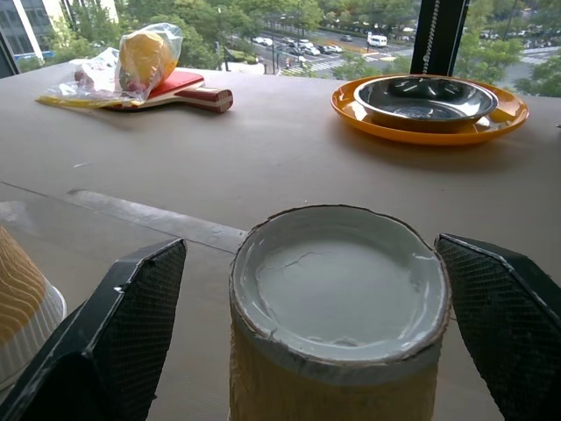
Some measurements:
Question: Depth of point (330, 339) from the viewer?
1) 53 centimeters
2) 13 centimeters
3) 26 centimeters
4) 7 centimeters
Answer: 4) 7 centimeters

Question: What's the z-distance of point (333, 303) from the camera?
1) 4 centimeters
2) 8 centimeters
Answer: 2) 8 centimeters

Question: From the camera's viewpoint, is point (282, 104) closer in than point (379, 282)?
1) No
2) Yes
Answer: 1) No

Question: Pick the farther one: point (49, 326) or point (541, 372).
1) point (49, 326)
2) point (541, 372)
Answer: 1) point (49, 326)

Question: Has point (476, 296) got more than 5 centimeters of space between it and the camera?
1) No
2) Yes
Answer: 2) Yes

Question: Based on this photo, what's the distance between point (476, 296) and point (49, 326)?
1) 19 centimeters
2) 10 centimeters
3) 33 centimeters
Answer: 1) 19 centimeters

